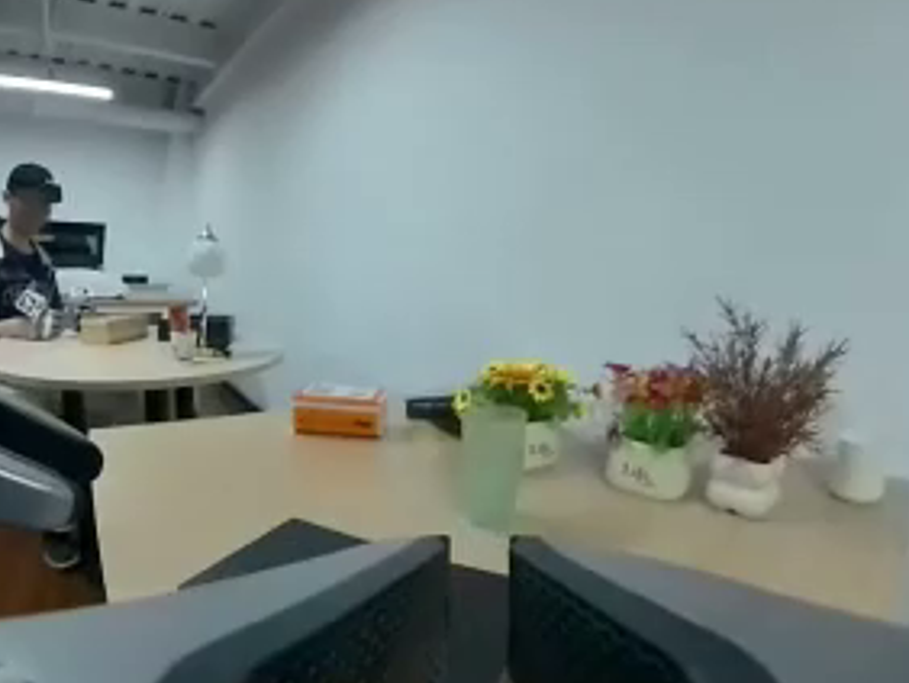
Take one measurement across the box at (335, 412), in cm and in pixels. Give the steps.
Physical span ≈ 16.3 cm
Opposite edges: (294, 412), (385, 412)
Span in the image = 385 - 294 = 91 px
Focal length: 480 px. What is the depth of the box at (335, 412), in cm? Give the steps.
Distance from the camera = focal length × physical span / span in the image = 480 × 16.3 / 91 = 86.0 cm
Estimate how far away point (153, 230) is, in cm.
439.0
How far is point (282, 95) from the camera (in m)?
2.654
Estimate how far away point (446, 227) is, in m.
1.598
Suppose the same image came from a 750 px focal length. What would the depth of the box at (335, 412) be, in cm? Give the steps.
Distance from the camera = focal length × physical span / span in the image = 750 × 16.3 / 91 = 134.3 cm
